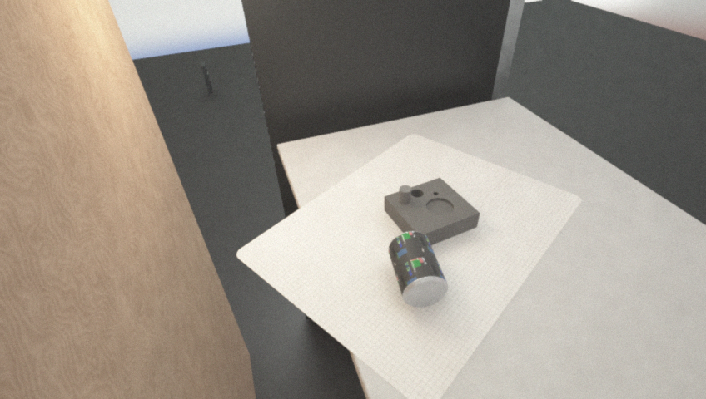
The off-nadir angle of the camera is 51 deg.
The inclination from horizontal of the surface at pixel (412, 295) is 90 deg.
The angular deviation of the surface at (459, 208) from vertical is 90 deg.
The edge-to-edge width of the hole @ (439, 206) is 5.3 cm.
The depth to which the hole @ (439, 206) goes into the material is 0.7 cm.
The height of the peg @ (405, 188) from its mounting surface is 3.2 cm.
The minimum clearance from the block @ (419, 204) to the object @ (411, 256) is 1.6 cm.
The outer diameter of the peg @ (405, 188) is 2.4 cm.
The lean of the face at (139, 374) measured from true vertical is 0 deg.
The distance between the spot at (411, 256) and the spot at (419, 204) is 17.4 cm.
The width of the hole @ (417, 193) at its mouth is 2.7 cm.
